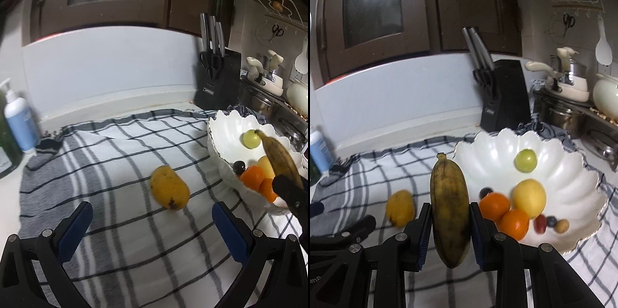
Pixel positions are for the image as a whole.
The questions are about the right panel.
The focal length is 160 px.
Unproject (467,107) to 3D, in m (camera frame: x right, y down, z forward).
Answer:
(0.015, -0.160, 0.524)

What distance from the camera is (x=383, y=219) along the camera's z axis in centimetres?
23.4

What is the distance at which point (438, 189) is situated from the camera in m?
0.11

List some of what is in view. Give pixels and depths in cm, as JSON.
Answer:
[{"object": "banana", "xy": [449, 207], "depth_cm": 9.8}, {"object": "bowl", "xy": [498, 148], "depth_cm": 34.4}]

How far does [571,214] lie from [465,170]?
0.705ft

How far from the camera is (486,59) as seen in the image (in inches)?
13.72

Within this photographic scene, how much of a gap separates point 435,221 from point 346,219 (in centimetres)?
25.6

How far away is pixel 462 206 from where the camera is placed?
0.338 ft

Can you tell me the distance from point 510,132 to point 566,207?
202mm

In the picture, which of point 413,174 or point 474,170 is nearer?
point 474,170

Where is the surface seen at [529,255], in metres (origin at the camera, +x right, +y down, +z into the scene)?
(0.035, 0.050, 0.062)

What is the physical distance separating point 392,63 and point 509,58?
0.41 metres

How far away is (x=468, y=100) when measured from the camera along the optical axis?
20.16 inches

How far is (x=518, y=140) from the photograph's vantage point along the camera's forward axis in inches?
13.53

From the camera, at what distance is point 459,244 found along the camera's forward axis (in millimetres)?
88

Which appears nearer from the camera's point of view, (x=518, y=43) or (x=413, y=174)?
(x=413, y=174)

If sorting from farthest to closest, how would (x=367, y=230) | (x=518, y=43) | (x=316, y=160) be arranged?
(x=518, y=43) → (x=316, y=160) → (x=367, y=230)

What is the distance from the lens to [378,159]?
15.15 inches
